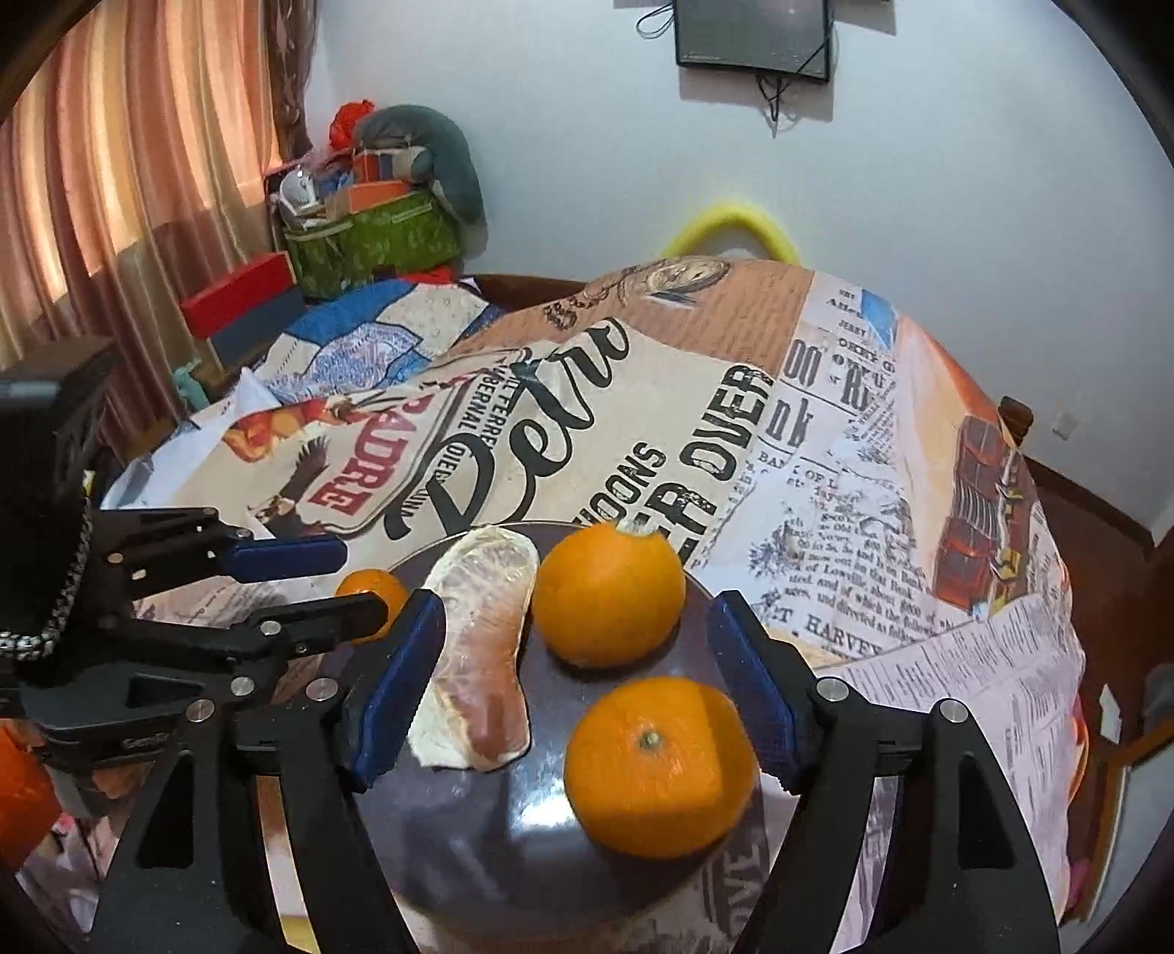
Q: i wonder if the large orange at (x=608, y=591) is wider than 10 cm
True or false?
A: False.
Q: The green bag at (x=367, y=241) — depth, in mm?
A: 1176 mm from the camera.
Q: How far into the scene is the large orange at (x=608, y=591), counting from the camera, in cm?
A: About 17.0 cm.
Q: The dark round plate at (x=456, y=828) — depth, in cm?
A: Roughly 14.1 cm.
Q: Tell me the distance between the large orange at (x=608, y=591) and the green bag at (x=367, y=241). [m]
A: Roughly 1.455 m.
